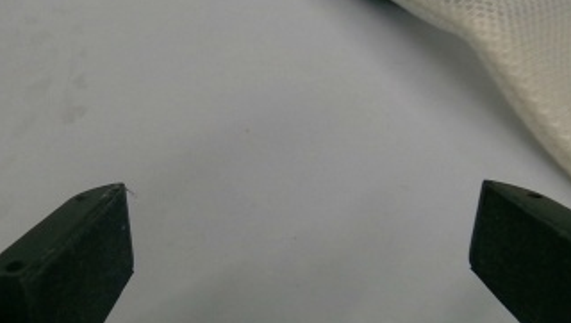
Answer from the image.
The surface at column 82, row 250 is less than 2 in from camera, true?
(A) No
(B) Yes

A

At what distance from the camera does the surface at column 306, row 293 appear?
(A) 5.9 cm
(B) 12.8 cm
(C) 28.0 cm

B

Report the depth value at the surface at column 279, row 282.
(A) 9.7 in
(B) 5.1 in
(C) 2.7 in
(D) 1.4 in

B

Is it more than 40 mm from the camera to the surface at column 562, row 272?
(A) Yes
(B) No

A

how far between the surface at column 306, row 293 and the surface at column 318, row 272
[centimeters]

0.9 cm.

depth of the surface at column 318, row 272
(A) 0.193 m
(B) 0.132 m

B

